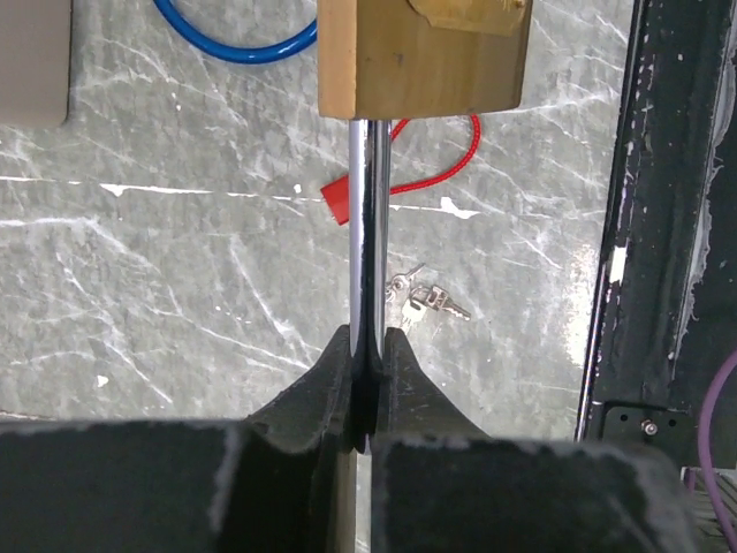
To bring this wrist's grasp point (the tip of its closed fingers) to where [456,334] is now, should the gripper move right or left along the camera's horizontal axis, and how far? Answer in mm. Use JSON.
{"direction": "right", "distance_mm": 73}

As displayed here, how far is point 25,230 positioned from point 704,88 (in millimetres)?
586

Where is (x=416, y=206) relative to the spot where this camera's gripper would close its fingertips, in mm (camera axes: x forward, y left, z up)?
(263, -38, 76)

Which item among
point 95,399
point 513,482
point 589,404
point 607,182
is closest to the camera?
point 513,482

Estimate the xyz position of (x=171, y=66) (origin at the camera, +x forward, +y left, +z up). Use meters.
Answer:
(0.425, 0.164, 0.176)

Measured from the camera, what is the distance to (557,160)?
1.286ft

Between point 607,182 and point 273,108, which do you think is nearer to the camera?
point 607,182

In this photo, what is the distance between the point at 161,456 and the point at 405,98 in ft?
0.21

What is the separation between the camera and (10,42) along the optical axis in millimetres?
366

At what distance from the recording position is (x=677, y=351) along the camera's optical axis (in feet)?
1.30

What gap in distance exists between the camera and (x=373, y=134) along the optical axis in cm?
9.6

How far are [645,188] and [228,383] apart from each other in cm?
39.3

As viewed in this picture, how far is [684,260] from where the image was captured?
0.39 m

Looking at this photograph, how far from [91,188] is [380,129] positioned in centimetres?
43.4

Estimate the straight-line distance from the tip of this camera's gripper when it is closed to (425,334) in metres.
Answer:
0.28

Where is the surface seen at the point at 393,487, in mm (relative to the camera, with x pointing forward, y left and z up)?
(32, -2, -14)

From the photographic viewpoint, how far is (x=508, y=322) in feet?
1.36

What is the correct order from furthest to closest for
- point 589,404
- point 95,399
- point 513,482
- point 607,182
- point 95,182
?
point 95,399, point 95,182, point 589,404, point 607,182, point 513,482

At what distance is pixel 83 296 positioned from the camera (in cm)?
46.6

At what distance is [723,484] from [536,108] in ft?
1.17

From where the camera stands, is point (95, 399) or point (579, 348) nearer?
point (579, 348)

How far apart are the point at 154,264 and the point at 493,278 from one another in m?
0.30

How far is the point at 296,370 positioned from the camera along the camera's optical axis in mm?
447

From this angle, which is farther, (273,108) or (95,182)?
(95,182)

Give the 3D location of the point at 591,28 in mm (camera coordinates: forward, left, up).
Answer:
(375, -173, 193)

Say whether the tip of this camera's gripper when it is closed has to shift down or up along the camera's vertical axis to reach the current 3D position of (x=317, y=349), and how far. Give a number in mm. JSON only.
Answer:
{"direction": "down", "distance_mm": 46}

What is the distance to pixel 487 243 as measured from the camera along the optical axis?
40.9 cm
